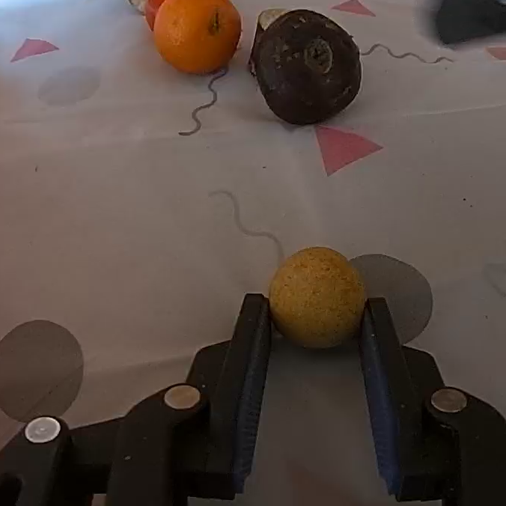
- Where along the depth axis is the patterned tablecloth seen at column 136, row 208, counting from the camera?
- 5.6 inches or so.
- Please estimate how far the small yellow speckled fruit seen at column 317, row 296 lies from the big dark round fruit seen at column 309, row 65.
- Roughly 3.7 inches.
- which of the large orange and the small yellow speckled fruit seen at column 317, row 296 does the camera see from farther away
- The large orange is the more distant one.
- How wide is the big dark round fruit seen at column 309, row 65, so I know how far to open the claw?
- Roughly 1.7 inches.
